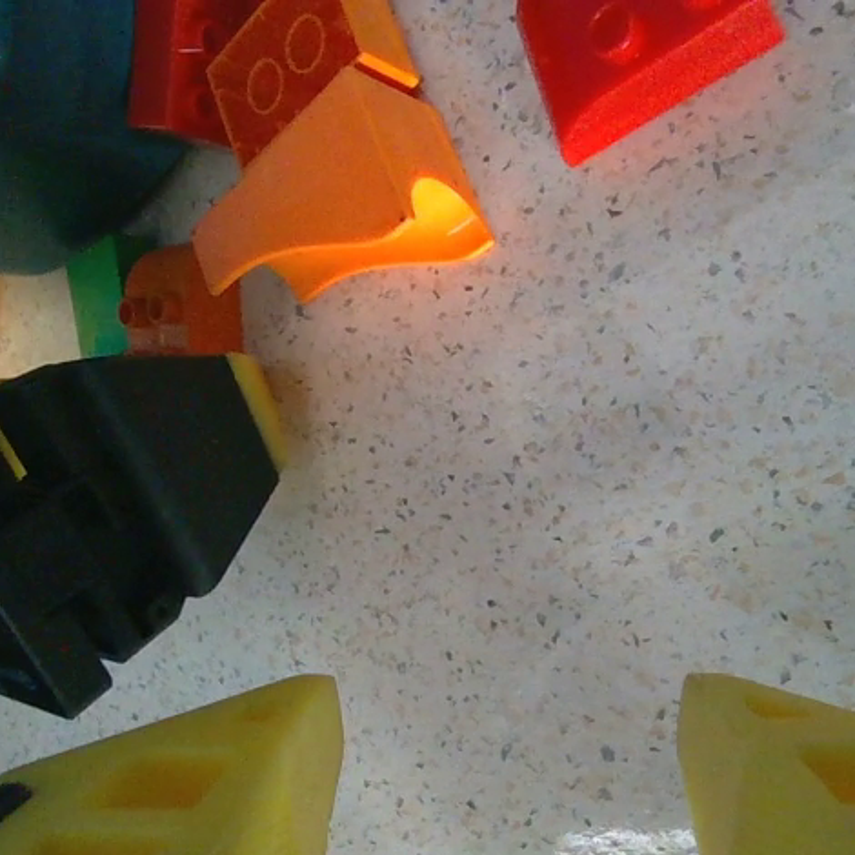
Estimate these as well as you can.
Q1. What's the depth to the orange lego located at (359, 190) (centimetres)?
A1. 14.8 cm.

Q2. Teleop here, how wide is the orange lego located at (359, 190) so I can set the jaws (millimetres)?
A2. I'd say 42 mm.

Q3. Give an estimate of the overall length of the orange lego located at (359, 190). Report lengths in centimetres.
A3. Around 6.3 cm long.

